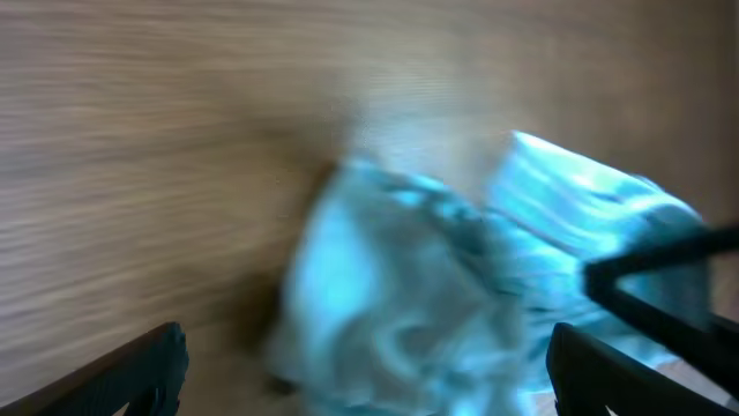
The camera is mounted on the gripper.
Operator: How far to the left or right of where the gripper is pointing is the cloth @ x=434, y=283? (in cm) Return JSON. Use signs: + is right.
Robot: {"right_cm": 3}
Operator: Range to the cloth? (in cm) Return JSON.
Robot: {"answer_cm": 19}
